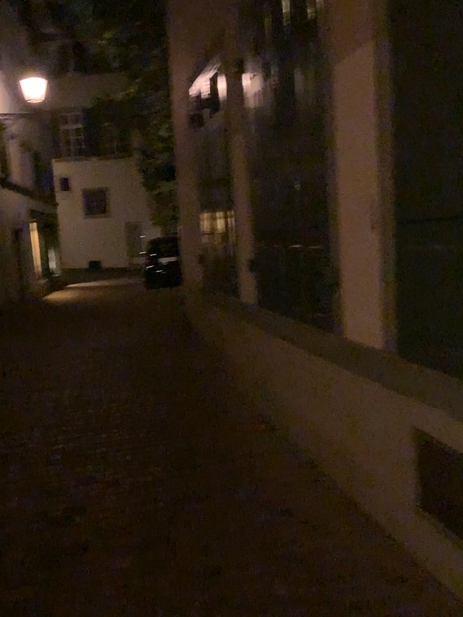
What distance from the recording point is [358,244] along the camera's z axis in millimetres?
2863

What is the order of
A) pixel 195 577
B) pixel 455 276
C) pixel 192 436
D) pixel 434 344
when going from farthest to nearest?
pixel 192 436, pixel 195 577, pixel 434 344, pixel 455 276

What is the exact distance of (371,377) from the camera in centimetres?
280

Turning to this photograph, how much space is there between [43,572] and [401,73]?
8.65 ft

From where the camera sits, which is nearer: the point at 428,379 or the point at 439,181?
the point at 439,181

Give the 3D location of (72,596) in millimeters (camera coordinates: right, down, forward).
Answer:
(-662, 1206, 2398)

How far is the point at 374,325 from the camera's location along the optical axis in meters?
2.81

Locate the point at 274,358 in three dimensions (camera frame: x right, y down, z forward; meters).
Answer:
(0.31, 0.37, 4.25)

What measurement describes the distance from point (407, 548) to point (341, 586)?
15.3 inches

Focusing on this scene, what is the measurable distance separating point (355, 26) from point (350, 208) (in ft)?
2.75

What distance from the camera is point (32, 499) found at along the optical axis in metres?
3.31

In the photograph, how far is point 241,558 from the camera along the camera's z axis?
2.56 metres

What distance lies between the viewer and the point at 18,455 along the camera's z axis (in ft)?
13.0

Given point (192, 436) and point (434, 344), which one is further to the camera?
point (192, 436)

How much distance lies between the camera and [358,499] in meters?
2.92

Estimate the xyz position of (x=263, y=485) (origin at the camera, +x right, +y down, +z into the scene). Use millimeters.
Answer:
(181, 1012, 3288)

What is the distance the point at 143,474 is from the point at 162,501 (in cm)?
42

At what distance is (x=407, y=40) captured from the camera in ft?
7.42

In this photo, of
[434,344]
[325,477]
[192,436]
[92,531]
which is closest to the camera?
[434,344]

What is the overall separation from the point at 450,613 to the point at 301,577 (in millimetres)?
584

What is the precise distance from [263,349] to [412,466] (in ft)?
6.57

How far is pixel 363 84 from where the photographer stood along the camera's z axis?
8.81ft

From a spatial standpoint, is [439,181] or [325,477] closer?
[439,181]
